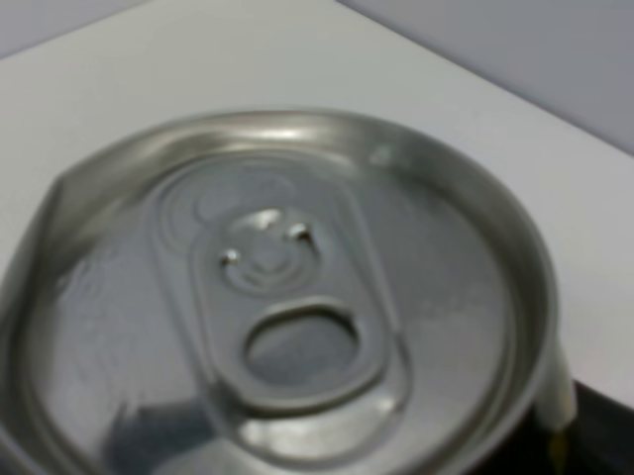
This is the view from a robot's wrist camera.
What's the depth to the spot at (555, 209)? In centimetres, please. Roughly 32.5 cm from the viewpoint.
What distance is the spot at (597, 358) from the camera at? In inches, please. 10.1 in.
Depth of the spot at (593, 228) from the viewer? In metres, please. Maybe 0.315 m.
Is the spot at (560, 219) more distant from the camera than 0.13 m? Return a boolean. true
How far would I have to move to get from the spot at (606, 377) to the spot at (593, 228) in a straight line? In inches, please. I'd say 3.7 in.
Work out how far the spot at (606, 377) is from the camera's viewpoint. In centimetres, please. That's 24.9 cm.
